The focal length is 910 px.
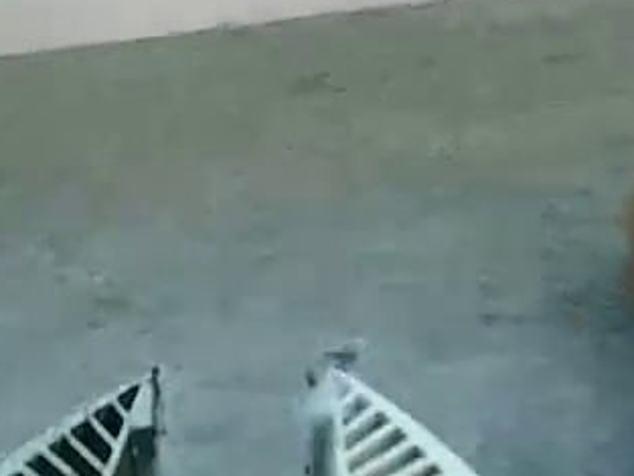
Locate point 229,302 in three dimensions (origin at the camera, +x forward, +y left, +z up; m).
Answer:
(0.330, 0.031, -0.023)

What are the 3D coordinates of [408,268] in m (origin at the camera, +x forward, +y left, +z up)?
(0.338, -0.032, -0.011)

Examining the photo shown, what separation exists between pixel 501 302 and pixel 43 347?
0.526ft

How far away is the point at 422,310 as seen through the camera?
322 millimetres

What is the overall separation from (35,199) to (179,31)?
0.468ft

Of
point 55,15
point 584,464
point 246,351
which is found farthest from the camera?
point 55,15

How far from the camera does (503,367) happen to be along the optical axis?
303 mm

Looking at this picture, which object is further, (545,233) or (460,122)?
(460,122)

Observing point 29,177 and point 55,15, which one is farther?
point 55,15

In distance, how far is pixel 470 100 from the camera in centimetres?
40.9

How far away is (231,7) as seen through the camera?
1.558 ft

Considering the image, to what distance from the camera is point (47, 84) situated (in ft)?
1.469

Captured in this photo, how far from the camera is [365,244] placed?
1.141 feet

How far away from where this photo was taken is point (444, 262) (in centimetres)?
33.8

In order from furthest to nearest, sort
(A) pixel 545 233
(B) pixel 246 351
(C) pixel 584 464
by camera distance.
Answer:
(A) pixel 545 233 > (B) pixel 246 351 > (C) pixel 584 464

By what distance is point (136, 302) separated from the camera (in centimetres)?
33.2

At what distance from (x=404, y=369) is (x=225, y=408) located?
2.33 inches

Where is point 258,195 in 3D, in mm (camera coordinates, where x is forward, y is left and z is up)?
(373, 24, 17)

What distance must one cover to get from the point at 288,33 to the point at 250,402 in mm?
227

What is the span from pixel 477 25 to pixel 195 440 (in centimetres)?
26.1

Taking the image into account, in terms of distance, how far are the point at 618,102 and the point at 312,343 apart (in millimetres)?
176

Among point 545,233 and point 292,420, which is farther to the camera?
point 545,233

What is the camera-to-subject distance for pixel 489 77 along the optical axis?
421 mm
